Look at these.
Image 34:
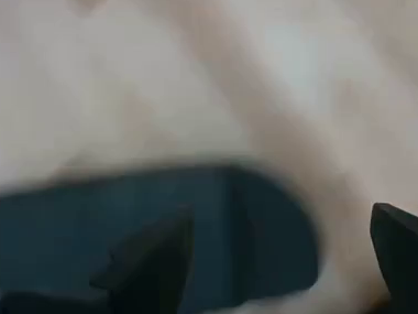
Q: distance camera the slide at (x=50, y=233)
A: About 9.8 inches.
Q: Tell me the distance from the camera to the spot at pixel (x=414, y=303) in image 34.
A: Close to 3.1 inches.
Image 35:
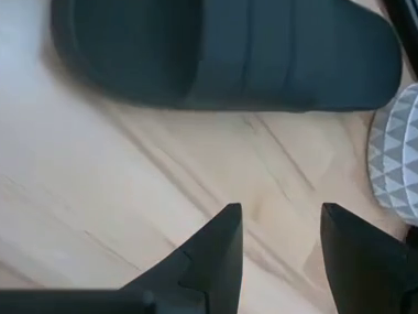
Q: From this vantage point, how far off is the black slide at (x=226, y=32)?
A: Its depth is about 6.3 inches.
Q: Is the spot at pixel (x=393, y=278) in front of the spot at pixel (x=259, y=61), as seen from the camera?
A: Yep
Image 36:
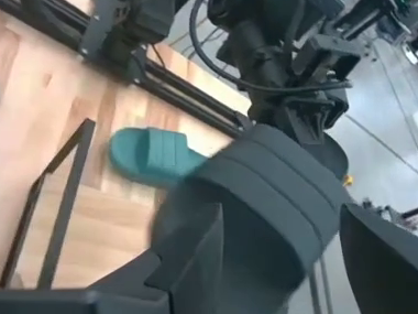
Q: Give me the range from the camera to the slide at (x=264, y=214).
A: The depth is 8.0 inches.
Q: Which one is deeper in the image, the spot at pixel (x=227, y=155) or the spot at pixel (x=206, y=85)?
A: Looks like the spot at pixel (x=206, y=85).
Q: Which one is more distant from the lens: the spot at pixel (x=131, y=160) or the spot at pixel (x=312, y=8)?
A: the spot at pixel (x=131, y=160)
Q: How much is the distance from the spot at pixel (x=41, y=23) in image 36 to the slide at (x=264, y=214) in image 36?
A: About 24.1 inches.
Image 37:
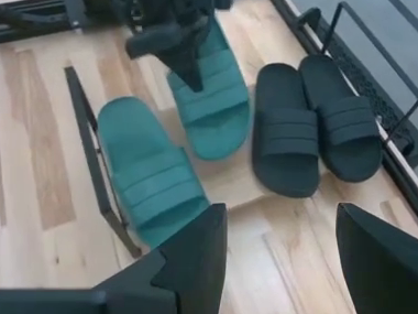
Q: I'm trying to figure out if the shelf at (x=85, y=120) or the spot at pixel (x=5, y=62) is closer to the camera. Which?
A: The shelf at (x=85, y=120) is the nearer one.
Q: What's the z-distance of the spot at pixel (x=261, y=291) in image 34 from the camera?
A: Roughly 9.3 inches.
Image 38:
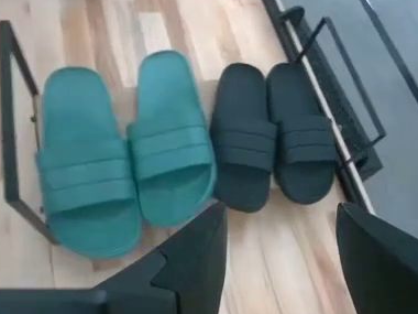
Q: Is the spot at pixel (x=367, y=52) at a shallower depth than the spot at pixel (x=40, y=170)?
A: Nope
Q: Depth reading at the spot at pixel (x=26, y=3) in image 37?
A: Estimated at 30.2 inches.
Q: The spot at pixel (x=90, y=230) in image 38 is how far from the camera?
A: About 16.8 inches.
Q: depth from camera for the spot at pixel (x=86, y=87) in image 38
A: It's about 19.3 inches away.
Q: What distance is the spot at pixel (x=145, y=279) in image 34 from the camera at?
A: Looks like 2.8 inches.
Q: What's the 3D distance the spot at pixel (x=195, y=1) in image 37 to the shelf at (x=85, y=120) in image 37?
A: About 7.1 inches, straight-line.
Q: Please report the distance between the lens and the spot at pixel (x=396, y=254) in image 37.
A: It's 2.7 inches away.
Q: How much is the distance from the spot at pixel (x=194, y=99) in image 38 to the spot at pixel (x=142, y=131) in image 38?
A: About 4.2 inches apart.
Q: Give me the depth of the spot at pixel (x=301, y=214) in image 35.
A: About 10.3 inches from the camera.
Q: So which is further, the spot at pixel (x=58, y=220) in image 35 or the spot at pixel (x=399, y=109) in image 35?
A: The spot at pixel (x=399, y=109) in image 35 is deeper.
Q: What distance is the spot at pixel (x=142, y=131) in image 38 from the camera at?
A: It's about 17.8 inches away.
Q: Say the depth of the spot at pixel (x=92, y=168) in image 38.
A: 16.7 inches.
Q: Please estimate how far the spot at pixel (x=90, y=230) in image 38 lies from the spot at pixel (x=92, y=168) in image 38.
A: They're about 2.8 inches apart.
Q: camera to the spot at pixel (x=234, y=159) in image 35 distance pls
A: I'd estimate 8.9 inches.
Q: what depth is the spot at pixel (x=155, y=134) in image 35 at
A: It's 7.8 inches away.
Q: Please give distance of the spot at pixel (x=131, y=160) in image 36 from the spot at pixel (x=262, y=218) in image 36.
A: roughly 17.8 inches
